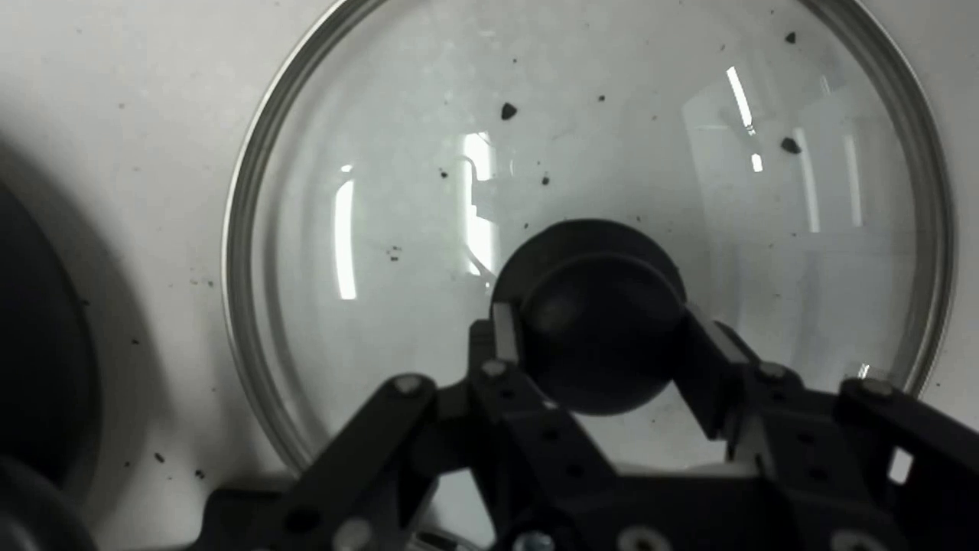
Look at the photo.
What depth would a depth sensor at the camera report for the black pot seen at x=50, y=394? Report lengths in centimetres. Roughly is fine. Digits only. 20
